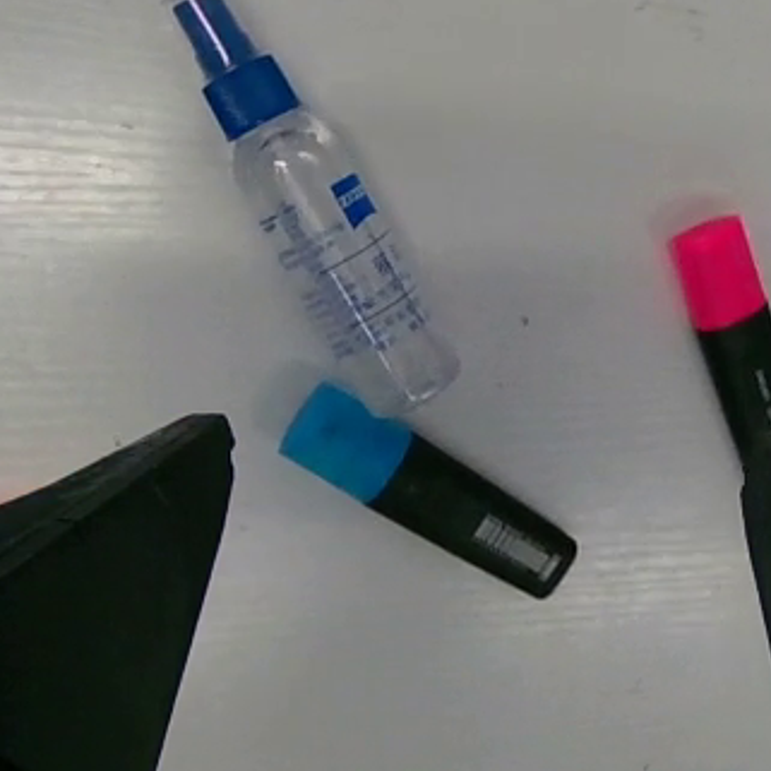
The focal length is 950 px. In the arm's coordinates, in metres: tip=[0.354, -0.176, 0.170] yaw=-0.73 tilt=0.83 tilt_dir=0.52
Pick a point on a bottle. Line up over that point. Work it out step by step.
Bottle: pixel (339, 248)
Where the gripper would land: (347, 348)
Error right in the picture ~ -0.003 m
Error up in the picture ~ 0.029 m
Picture right, in the arm's axes = (cos(yaw), sin(yaw)) = (cos(-0.73), sin(-0.73)) = (0.745, -0.667)
Picture up, in the arm's axes = (-sin(yaw), cos(yaw)) = (0.667, 0.745)
Move = error right * picture right + error up * picture up = -0.003 * (0.745, -0.667) + 0.029 * (0.667, 0.745) = (0.017, 0.024) m
Goal = tip + move = (0.354, -0.176) + (0.017, 0.024) = (0.371, -0.152) m
Length of the move = sqrt(0.017**2 + 0.024**2) = 0.029 m
Lined up before moving (within 0.02 m)? 0.029 >= 0.02, so no
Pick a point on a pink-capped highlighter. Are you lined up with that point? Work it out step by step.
Pink-capped highlighter: pixel (714, 258)
Where the gripper would land: (347, 348)
Error right in the picture ~ 0.122 m
Error up in the picture ~ 0.026 m
Picture right, in the arm's axes = (cos(yaw), sin(yaw)) = (cos(-0.73), sin(-0.73)) = (0.745, -0.667)
Picture up, in the arm's axes = (-sin(yaw), cos(yaw)) = (0.667, 0.745)
Move = error right * picture right + error up * picture up = 0.122 * (0.745, -0.667) + 0.026 * (0.667, 0.745) = (0.108, -0.062) m
Goal = tip + move = (0.354, -0.176) + (0.108, -0.062) = (0.462, -0.238) m
Length of the move = sqrt(0.108**2 + (-0.062)**2) = 0.125 m
Lined up (within 0.02 m)? 0.125 >= 0.02, so no
